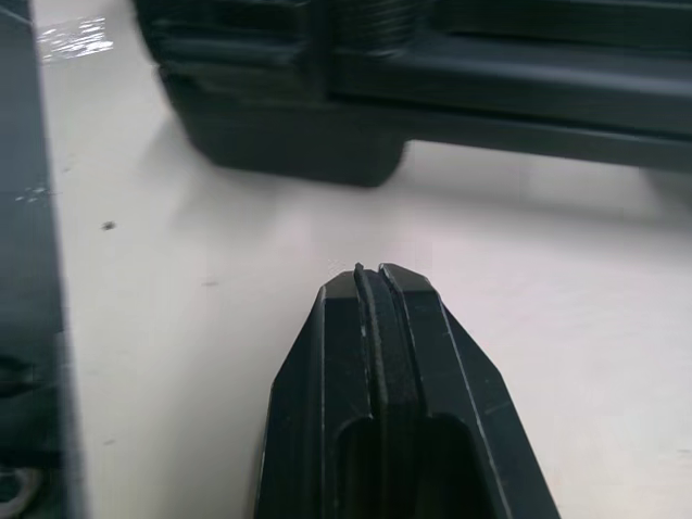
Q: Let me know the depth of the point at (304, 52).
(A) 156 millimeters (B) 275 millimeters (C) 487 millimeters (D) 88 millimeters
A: (D) 88 millimeters
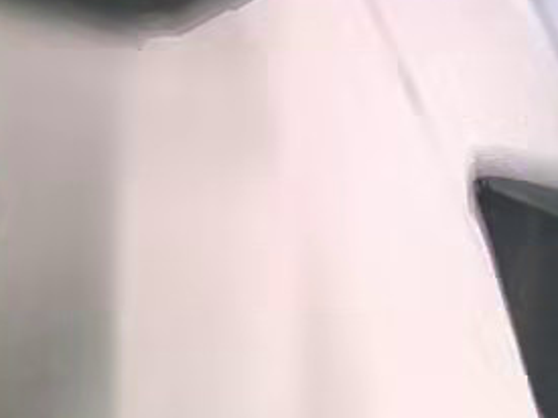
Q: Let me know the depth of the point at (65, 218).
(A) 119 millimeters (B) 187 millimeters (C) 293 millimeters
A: (A) 119 millimeters
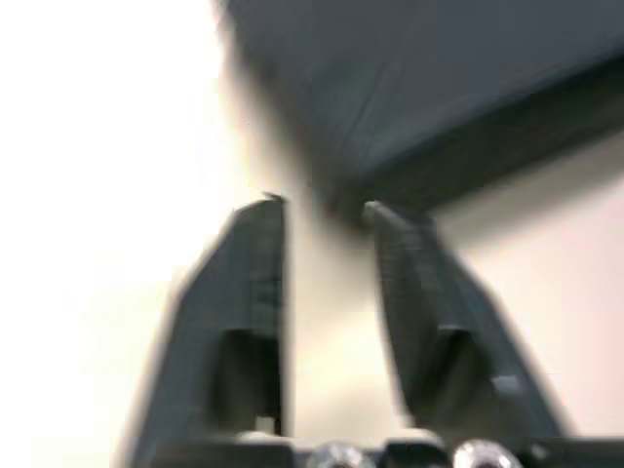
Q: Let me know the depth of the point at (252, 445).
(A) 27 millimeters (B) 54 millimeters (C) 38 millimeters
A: (B) 54 millimeters
